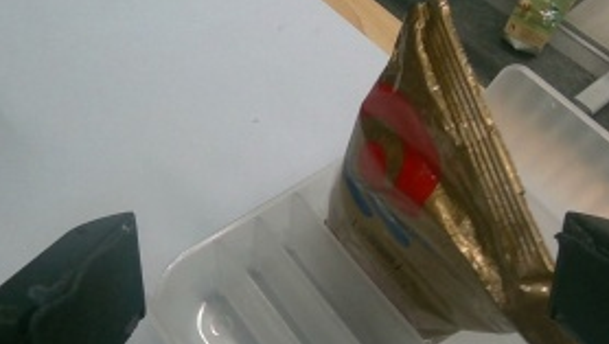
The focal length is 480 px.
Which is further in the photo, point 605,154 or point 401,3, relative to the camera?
point 401,3

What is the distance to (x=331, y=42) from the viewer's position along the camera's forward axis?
39.9cm

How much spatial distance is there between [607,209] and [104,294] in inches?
10.78

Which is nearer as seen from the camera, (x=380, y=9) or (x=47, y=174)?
(x=47, y=174)

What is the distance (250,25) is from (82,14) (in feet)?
0.435

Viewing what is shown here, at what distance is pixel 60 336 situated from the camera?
0.064m

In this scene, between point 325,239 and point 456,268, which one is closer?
point 456,268

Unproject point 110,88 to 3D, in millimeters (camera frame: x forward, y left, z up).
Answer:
(348, 139, 59)

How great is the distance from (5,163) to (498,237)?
30.7cm

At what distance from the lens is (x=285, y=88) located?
0.367 metres

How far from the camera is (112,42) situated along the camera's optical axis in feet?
1.223

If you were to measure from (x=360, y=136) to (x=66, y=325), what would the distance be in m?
0.106

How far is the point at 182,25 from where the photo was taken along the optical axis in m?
0.392

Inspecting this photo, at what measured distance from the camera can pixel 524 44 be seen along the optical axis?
137.9 cm

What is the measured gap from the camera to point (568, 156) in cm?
26.9

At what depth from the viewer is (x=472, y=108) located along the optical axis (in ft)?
0.384

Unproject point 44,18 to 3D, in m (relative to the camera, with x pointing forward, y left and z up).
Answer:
(0.379, 0.202, 0.119)
